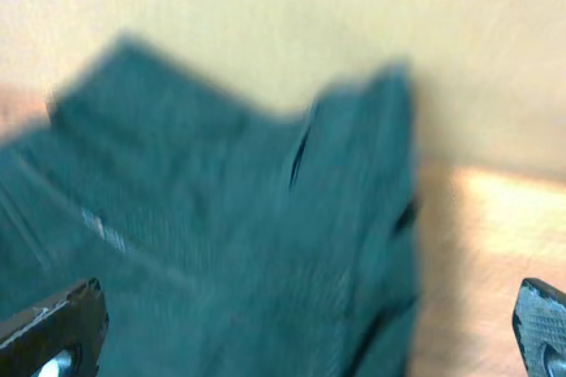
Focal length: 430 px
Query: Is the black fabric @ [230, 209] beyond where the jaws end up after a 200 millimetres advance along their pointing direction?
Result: No.
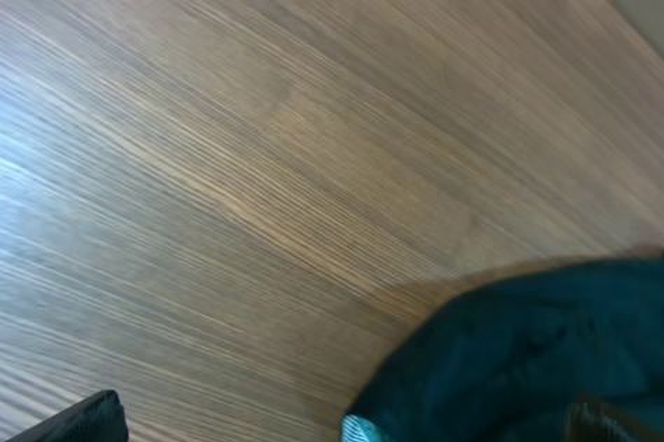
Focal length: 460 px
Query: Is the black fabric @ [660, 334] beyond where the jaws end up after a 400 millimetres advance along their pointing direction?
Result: No.
